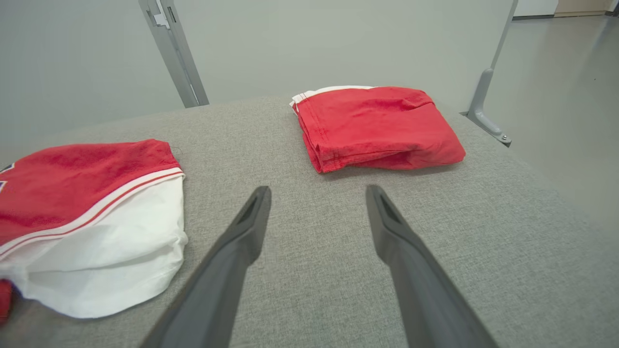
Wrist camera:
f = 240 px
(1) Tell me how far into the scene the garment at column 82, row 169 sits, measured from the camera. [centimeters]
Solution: 23.8 centimetres.
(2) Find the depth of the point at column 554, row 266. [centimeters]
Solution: 17.5 centimetres.
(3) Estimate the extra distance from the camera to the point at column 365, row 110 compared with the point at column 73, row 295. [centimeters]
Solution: 10.9 centimetres.
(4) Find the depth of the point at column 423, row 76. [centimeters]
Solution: 79.4 centimetres.
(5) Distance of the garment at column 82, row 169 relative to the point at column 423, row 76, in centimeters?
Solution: 89.3 centimetres.
